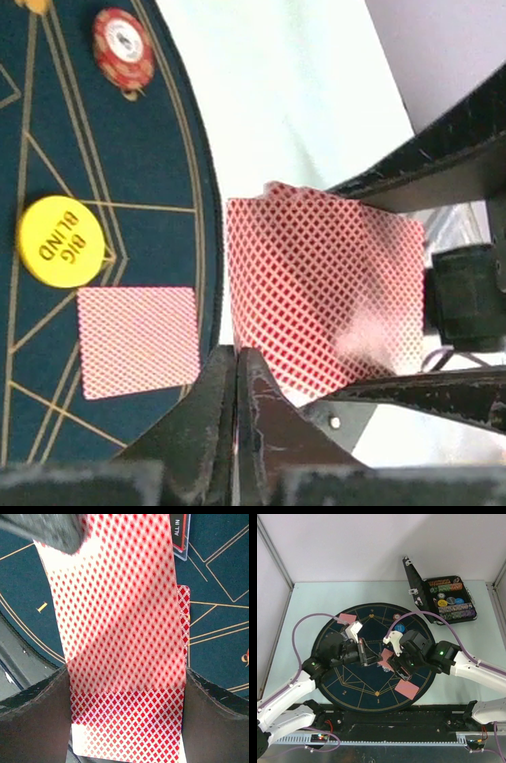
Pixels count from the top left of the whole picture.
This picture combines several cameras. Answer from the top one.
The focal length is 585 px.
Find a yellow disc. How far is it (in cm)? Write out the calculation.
Location: (60, 242)
Endpoints: (61, 195), (61, 287)
Span in the image = 287 − 195 = 92 px
Real span ≈ 5.1 cm
Distance = focal length × real span ÷ span in the image = 585 × 5.1 ÷ 92 = 32.4 cm
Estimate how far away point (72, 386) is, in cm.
31.8
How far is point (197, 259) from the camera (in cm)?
39.8
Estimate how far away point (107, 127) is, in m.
0.36
